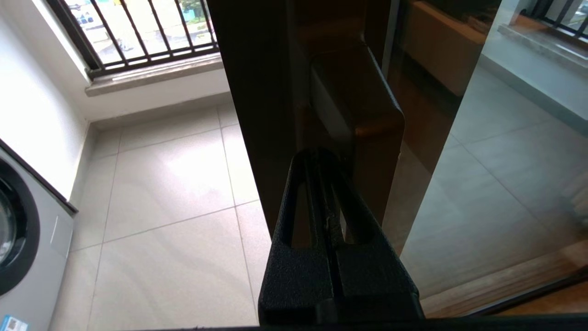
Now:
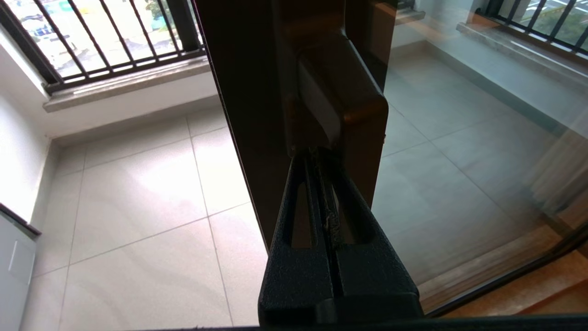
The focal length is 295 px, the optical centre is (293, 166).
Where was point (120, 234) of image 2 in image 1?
[150, 217]
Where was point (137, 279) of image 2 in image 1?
[165, 261]
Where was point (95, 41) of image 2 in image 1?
[137, 30]
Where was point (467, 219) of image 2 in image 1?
[499, 227]
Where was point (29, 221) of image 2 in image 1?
[68, 199]
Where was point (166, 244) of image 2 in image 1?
[193, 230]
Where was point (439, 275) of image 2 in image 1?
[467, 282]
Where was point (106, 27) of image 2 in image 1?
[147, 16]
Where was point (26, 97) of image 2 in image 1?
[71, 82]
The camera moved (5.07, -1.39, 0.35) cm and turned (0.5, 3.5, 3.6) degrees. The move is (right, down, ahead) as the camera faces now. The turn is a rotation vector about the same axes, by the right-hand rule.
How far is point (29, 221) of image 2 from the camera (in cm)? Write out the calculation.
Match in image 1: (68, 199)
Lens distortion: small
Corrected for the turn = (68, 199) rotated by (-0.5, -3.5, -3.6) degrees = (41, 219)
Shift in x = 41 - 29 = 12 px
Pixels from centre = 41 - 293 = -252 px
Depth = (focal length * move right - pixels from centre * move ahead) / shift = (295 * 5.07 - (-252) * 0.35) / 12 = (1495.65 - (-88.2)) / 12 = 1583.85 / 12 = 132.0 cm
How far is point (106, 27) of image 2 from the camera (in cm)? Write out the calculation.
Match in image 1: (147, 16)
Lens distortion: small
Corrected for the turn = (147, 16) rotated by (-0.5, -3.5, -3.6) degrees = (115, 24)
Shift in x = 115 - 106 = 9 px, too small to triangulate
Depth ~ 158.4 cm
